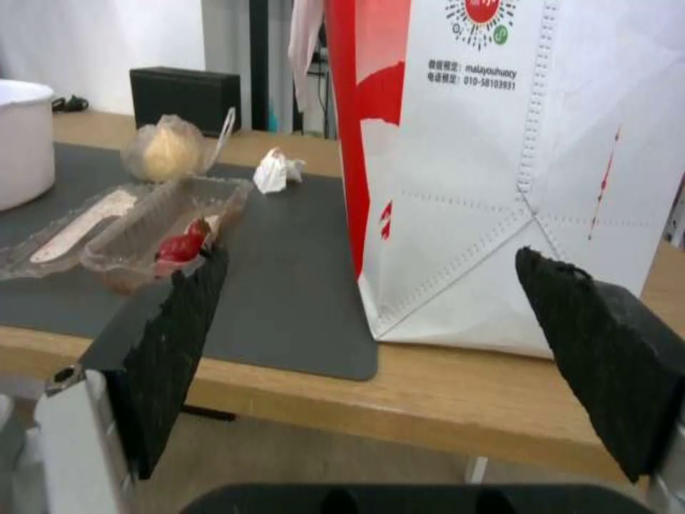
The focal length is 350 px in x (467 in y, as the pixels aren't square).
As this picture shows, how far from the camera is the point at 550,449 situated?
0.250 m

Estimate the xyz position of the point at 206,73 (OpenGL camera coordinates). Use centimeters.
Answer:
(-31.6, 31.6, -79.6)

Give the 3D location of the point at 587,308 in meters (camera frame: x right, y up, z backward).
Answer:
(0.064, -0.010, -0.090)

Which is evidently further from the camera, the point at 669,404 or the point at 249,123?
the point at 249,123

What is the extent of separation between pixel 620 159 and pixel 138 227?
42.4cm

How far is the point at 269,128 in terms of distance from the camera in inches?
41.49

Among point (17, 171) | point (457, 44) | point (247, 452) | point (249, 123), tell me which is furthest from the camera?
point (247, 452)

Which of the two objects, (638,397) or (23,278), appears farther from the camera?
(23,278)

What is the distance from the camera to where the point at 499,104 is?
0.235 meters

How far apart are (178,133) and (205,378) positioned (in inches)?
14.36

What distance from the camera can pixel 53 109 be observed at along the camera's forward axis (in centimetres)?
83.8

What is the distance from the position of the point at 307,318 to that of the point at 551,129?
8.60 inches

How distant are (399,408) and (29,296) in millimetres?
321

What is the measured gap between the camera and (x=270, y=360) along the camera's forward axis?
270 millimetres

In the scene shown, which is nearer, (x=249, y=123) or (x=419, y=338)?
(x=419, y=338)

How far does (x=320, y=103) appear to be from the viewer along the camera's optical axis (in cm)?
208.1

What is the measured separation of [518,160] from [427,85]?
0.075m

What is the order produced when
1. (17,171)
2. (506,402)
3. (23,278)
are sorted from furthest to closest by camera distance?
(17,171)
(23,278)
(506,402)

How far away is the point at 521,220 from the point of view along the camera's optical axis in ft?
0.826

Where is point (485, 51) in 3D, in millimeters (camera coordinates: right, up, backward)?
(94, 101, -228)

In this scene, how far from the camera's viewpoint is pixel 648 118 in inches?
8.93

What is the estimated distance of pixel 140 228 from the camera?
0.362 meters

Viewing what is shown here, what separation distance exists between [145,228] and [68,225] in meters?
0.094
